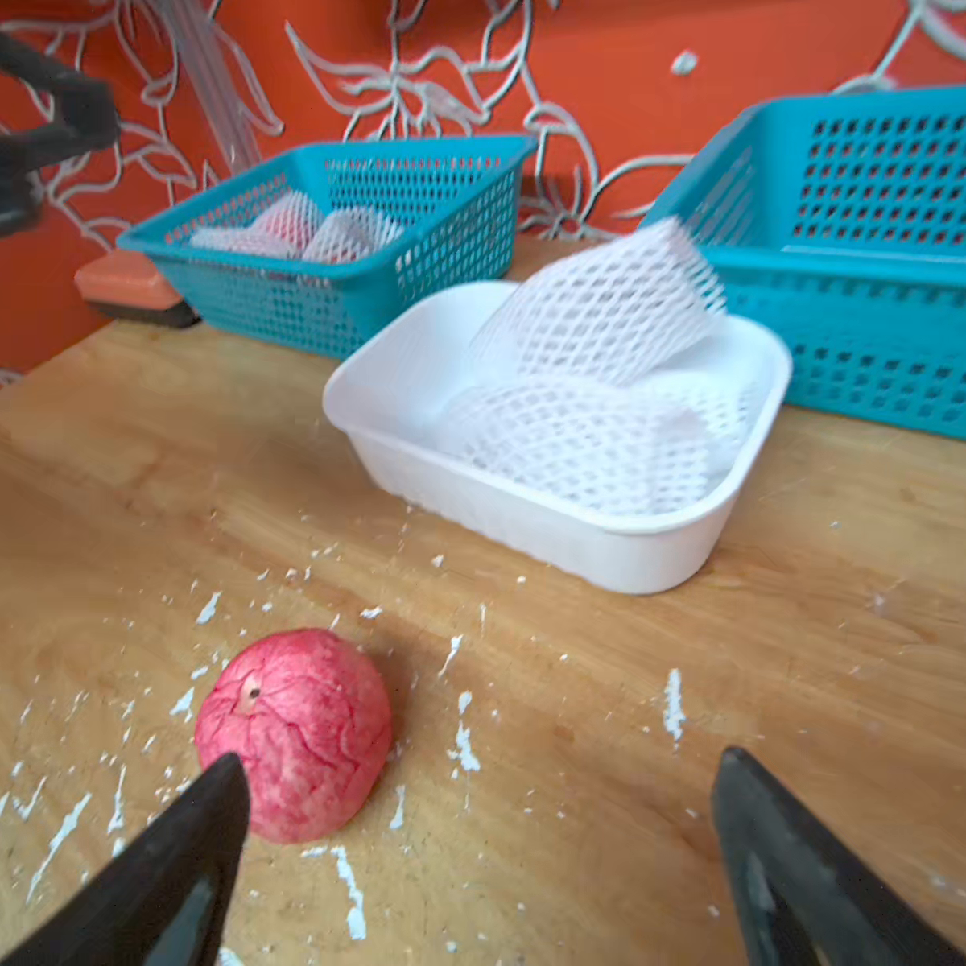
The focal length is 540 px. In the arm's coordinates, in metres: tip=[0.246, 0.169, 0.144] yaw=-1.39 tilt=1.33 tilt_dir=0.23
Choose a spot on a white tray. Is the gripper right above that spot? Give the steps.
White tray: at (390, 387)
Where the gripper would land: (556, 957)
Offset right in the picture ≈ -0.090 m
Offset up in the picture ≈ 0.292 m
Picture right, in the arm's axes = (cos(yaw), sin(yaw)) = (cos(-1.39), sin(-1.39)) = (0.180, -0.984)
Picture up, in the arm's axes = (-sin(yaw), cos(yaw)) = (0.984, 0.180)
Move = offset right × picture right + offset up × picture up = -0.090 × (0.180, -0.984) + 0.292 × (0.984, 0.180) = (0.271, 0.141) m
New position = tip + move = (0.246, 0.169) + (0.271, 0.141) = (0.517, 0.310) m
Distance to move = √(0.271² + 0.141²) = 0.305 m
Lined up (within 0.02 m)? 0.305 ≥ 0.02, so no
